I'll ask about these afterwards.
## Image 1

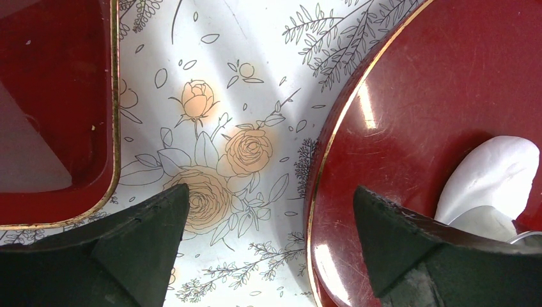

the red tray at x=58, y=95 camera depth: 12.2 cm
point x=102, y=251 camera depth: 7.4 cm
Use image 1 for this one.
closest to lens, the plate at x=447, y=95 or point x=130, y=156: point x=130, y=156
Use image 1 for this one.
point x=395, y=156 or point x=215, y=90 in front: point x=215, y=90
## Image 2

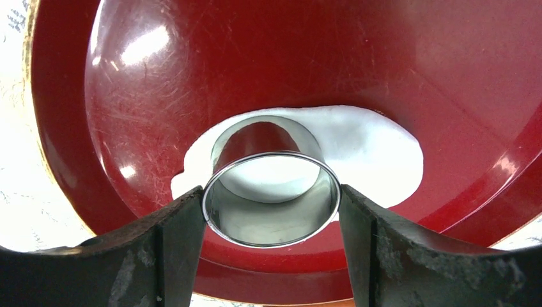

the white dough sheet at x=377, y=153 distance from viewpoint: 15.1 cm
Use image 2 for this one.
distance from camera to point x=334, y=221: 21.6 cm
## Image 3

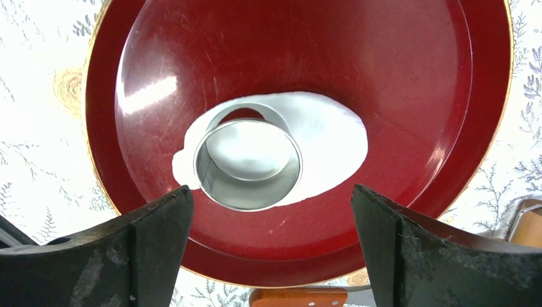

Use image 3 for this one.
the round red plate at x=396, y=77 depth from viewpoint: 21.0 cm
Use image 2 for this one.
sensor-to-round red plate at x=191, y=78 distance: 13.1 cm
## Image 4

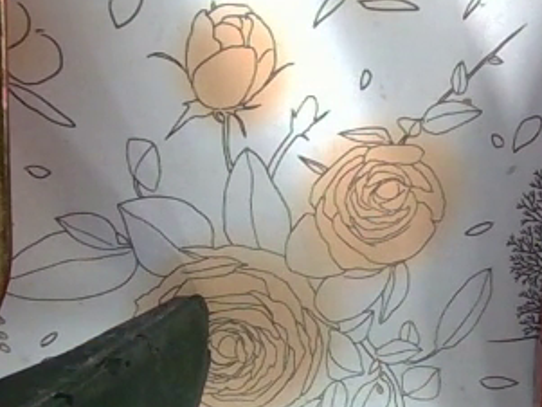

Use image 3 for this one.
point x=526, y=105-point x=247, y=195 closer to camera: point x=247, y=195
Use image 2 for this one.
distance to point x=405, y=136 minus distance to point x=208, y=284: -7.3 cm
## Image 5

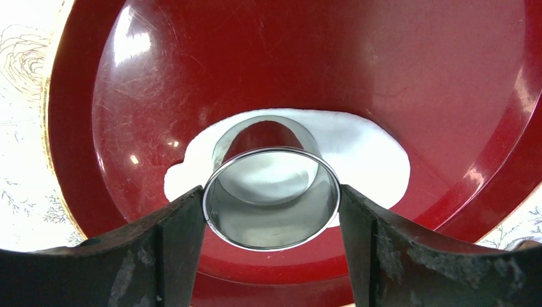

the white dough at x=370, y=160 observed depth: 16.8 cm
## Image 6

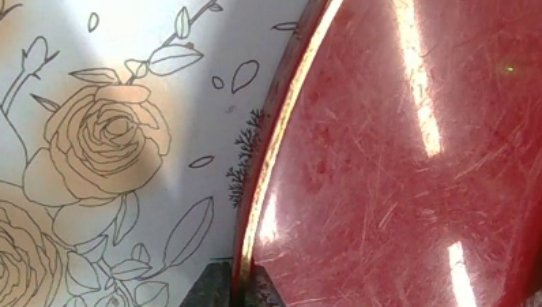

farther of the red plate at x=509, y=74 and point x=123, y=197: the red plate at x=509, y=74
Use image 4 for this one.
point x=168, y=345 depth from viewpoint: 13.4 cm
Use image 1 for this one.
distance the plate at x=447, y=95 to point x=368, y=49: 7.0 cm
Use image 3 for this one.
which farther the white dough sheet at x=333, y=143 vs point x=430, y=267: the white dough sheet at x=333, y=143
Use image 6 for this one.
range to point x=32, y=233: 12.7 cm
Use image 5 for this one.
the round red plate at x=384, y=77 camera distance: 15.3 cm
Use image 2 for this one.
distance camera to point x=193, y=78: 13.1 cm
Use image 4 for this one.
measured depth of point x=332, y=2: 14.4 cm
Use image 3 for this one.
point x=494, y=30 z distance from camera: 18.9 cm
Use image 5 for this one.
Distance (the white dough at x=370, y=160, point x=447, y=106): 6.2 cm
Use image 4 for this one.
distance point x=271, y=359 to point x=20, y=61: 7.3 cm
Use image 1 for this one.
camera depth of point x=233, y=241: 17.1 cm
